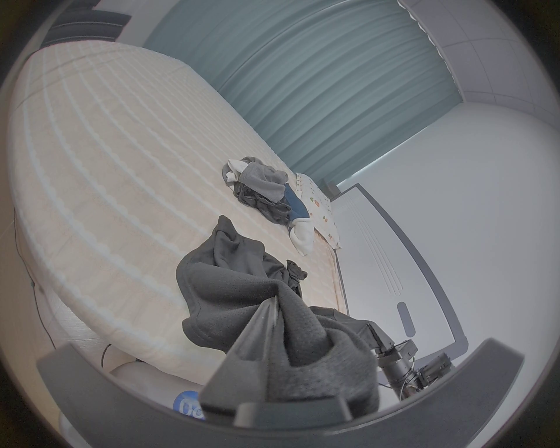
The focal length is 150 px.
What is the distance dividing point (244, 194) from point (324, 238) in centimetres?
68.3

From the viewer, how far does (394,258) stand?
2.142 ft

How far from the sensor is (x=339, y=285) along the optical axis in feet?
2.494

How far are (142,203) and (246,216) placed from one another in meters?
0.295

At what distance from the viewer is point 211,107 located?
72.3 cm

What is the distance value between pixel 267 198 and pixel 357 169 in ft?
5.148

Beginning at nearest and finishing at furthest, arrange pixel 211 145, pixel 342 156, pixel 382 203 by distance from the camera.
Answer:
pixel 211 145 < pixel 382 203 < pixel 342 156

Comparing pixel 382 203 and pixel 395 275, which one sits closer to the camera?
pixel 395 275

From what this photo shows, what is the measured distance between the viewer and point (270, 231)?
0.544m

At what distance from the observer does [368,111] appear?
4.010 feet

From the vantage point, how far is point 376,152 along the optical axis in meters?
1.461

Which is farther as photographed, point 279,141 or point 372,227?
point 279,141

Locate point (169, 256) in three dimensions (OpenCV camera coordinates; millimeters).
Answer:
(-195, 58, 229)

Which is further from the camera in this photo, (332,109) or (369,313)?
(332,109)

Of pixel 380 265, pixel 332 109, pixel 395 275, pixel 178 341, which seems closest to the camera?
pixel 178 341

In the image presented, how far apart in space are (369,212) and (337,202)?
0.431 metres

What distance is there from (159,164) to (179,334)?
36.0 centimetres

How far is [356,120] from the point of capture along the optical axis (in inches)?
51.29

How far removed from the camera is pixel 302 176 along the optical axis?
4.345 ft

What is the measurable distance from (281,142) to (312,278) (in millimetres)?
1468

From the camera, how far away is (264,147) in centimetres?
113.9

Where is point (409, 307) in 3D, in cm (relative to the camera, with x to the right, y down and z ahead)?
(53.0, 34.0, 44.7)

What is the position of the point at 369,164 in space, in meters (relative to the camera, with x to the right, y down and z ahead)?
(1.053, -0.705, 1.548)
